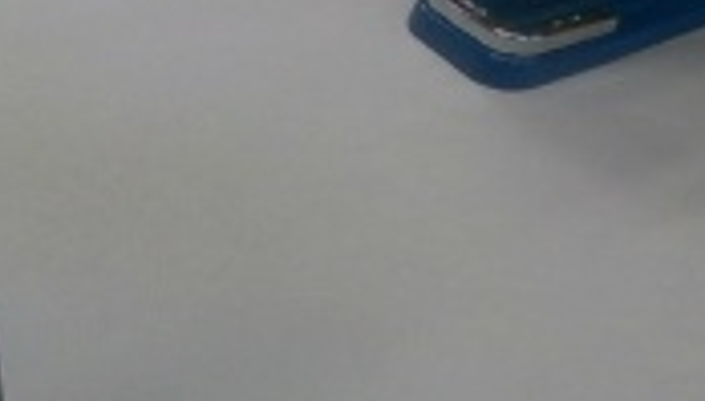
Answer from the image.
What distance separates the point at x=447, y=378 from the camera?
Somewhere near 19.2 centimeters.
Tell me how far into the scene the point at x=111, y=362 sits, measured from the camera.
18.8 centimeters from the camera.
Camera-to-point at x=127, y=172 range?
About 24.0 centimeters.
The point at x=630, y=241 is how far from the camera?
23.4 centimeters from the camera.
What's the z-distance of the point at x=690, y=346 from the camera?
Roughly 20.6 centimeters from the viewpoint.
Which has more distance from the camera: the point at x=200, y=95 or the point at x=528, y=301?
The point at x=200, y=95 sits farther back.
